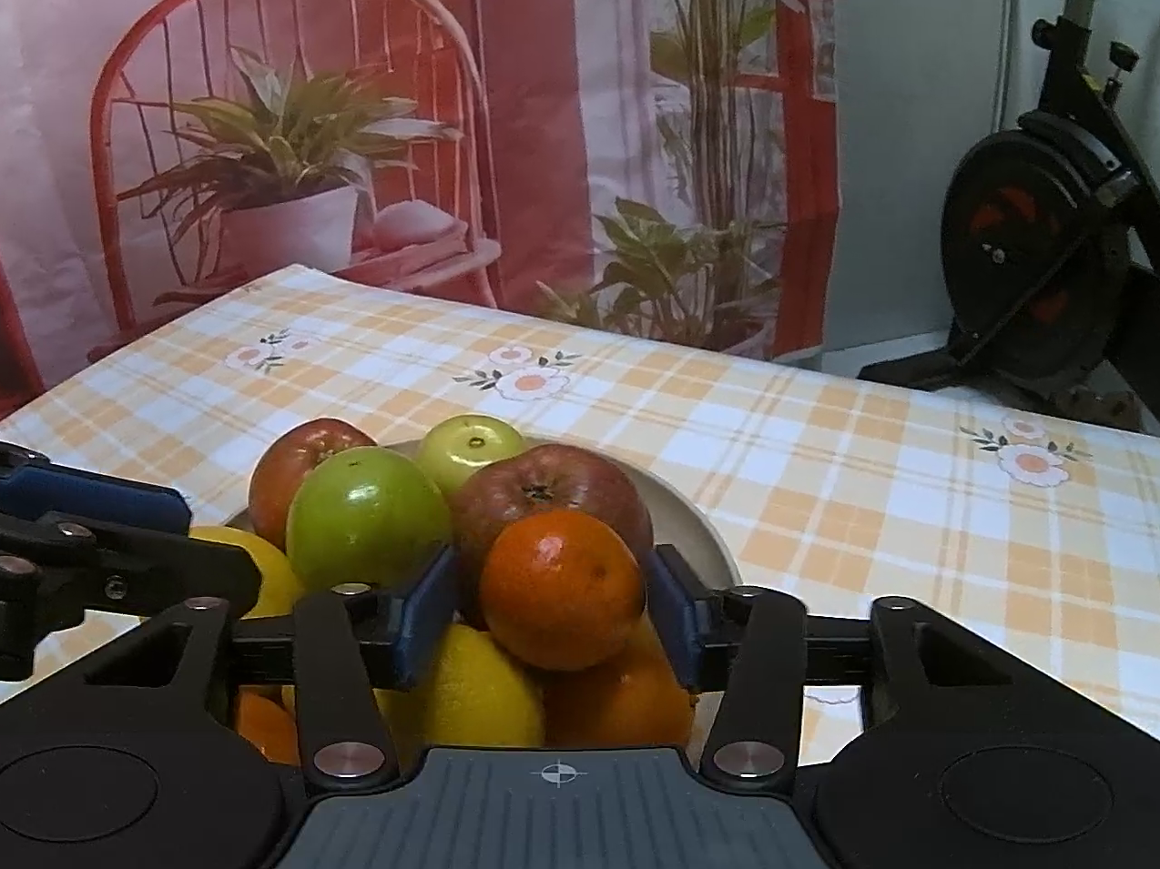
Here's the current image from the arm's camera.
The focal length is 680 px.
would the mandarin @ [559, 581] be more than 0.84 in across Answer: yes
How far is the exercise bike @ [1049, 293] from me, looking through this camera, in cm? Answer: Close to 93 cm.
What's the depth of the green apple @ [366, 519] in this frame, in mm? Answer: Around 164 mm.
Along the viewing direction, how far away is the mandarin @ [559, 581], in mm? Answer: It's roughly 147 mm from the lens.
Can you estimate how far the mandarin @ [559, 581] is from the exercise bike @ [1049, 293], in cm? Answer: approx 119 cm
